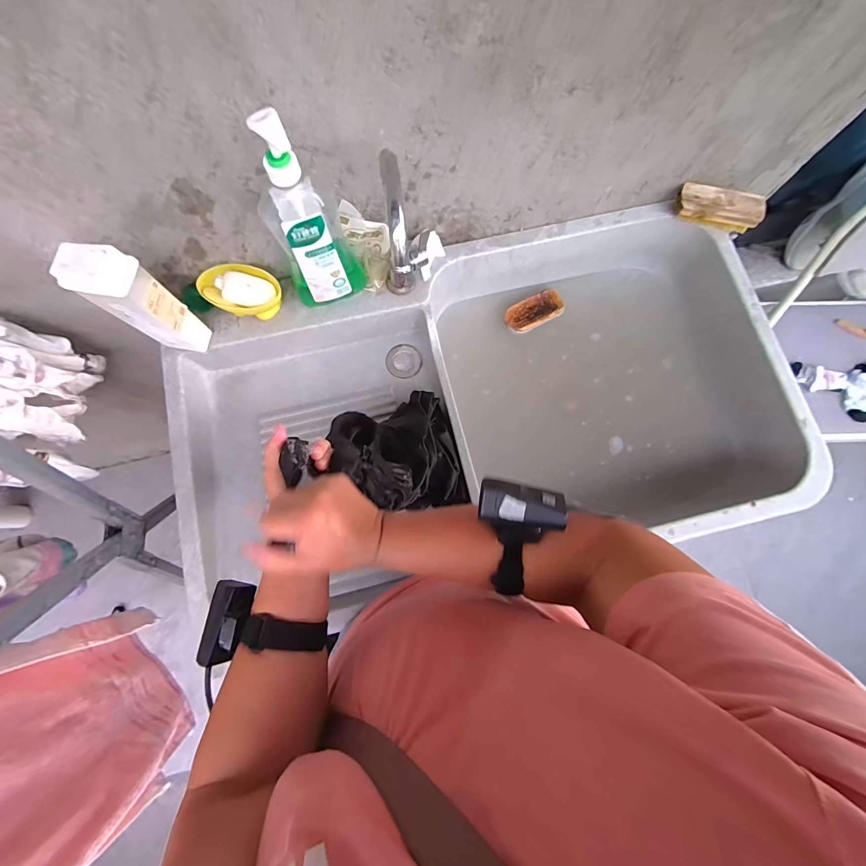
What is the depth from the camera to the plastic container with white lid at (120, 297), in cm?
50.4
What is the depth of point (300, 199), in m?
0.46
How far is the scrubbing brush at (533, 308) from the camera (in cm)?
74.7
